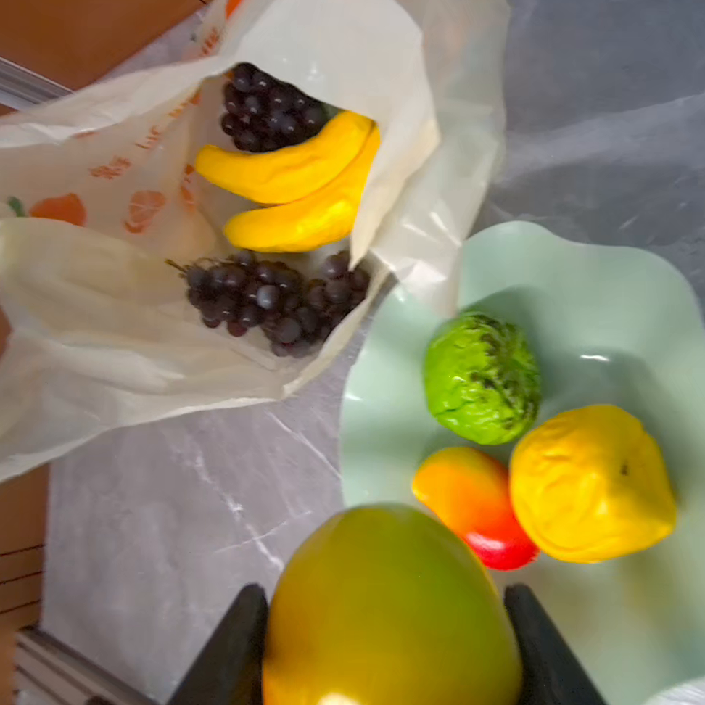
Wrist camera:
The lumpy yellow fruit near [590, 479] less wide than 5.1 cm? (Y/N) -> N
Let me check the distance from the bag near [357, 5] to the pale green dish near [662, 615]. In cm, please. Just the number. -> 27.1
